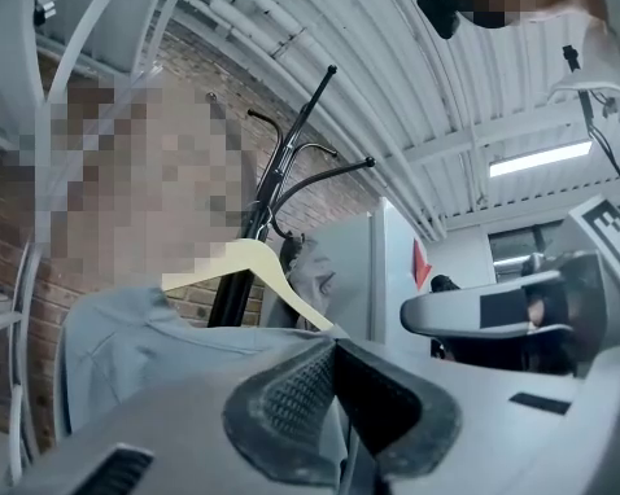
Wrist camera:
Which one is closer up, pixel (374, 138) or pixel (415, 249)? -> pixel (415, 249)
How far apart, point to point, are pixel (494, 236) and pixel (415, 249) (feet)? -> 10.8
whether pixel (498, 224) is farther from the viewer than pixel (226, 310) -> Yes
Please estimate how far pixel (374, 138) lies from pixel (226, 310). (in feet) -> 5.7
distance camera pixel (494, 236)
(in feet) -> 8.1
